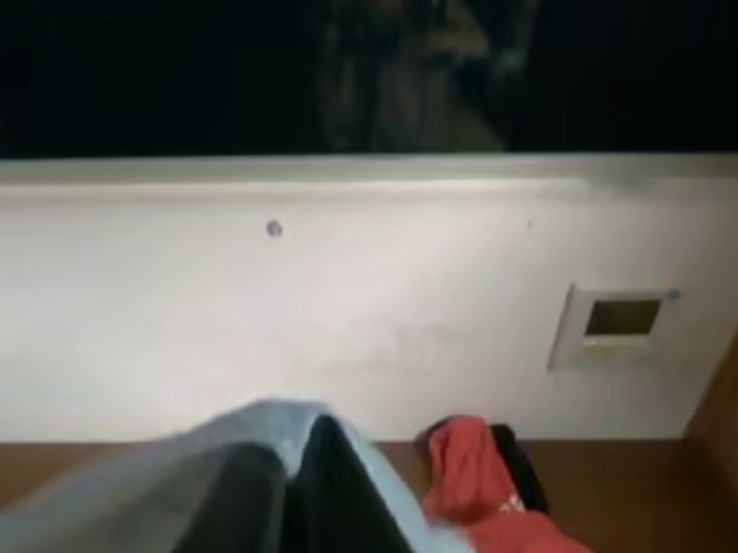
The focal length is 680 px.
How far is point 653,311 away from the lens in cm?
83.4

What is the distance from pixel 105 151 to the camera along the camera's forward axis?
0.74 metres

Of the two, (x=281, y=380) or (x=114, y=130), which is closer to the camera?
(x=114, y=130)

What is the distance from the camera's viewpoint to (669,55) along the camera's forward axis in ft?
2.46

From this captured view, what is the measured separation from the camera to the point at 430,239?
0.75 m

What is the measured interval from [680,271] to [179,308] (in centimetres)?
57.0

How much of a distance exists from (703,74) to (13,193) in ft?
2.41

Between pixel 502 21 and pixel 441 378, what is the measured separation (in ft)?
1.37

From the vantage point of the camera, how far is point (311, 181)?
0.70 meters

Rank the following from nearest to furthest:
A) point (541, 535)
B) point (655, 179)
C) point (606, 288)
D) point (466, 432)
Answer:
point (541, 535) → point (655, 179) → point (606, 288) → point (466, 432)

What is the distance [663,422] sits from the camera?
0.95 meters

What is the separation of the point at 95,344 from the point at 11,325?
0.326ft

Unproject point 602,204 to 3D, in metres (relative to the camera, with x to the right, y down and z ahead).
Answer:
(0.243, -0.076, 0.749)

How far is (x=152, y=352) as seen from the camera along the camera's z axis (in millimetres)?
802

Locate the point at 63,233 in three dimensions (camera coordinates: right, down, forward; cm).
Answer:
(-32.8, -4.6, 69.9)

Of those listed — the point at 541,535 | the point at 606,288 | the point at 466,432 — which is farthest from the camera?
the point at 466,432

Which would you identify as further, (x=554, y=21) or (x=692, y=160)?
(x=692, y=160)

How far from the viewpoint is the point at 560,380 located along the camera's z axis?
0.89 meters

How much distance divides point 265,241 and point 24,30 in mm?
325

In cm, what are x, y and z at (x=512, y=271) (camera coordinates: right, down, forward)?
(15.7, -0.6, 78.5)

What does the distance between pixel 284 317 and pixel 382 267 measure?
130 millimetres

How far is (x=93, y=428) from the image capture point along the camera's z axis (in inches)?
34.02
